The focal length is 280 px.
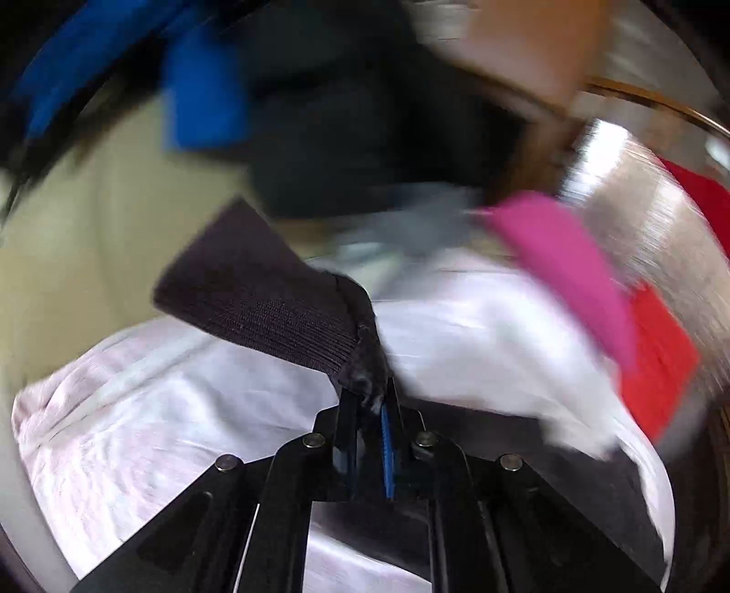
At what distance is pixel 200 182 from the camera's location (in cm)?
19.8

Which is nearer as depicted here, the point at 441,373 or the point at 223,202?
the point at 223,202

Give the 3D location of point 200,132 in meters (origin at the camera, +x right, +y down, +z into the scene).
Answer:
(-0.129, -0.142, 0.160)

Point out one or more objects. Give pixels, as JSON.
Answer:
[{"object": "ribbed dark cuff", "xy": [265, 291]}]

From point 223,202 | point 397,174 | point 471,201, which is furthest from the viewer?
point 471,201

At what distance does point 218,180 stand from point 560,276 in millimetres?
460

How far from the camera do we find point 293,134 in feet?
0.56

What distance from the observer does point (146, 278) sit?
19.5 centimetres

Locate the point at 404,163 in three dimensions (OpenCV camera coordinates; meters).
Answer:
(0.050, -0.184, 0.309)

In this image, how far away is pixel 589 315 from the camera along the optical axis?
33.9 cm

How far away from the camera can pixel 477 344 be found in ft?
1.31

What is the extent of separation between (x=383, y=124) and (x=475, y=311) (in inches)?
11.94

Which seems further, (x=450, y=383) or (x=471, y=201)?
(x=471, y=201)

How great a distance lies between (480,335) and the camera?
15.86 inches

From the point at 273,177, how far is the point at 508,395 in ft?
1.24

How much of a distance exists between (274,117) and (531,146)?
2.031ft

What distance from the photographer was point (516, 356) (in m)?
0.38

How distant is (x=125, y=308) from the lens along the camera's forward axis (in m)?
0.19
